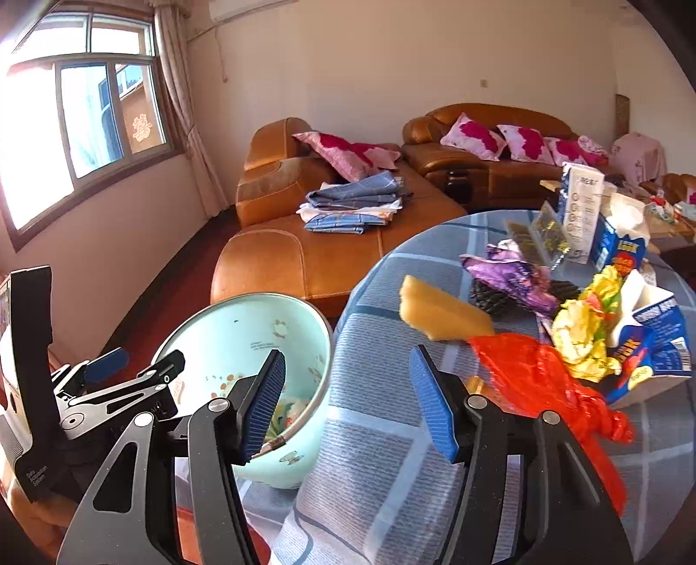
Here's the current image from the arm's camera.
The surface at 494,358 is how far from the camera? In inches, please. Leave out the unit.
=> 5
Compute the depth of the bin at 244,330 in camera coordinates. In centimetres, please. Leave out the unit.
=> 35
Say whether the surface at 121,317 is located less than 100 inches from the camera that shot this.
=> yep
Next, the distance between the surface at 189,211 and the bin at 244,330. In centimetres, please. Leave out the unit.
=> 222
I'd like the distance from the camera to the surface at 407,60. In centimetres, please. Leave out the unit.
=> 180
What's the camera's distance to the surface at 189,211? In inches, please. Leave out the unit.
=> 81
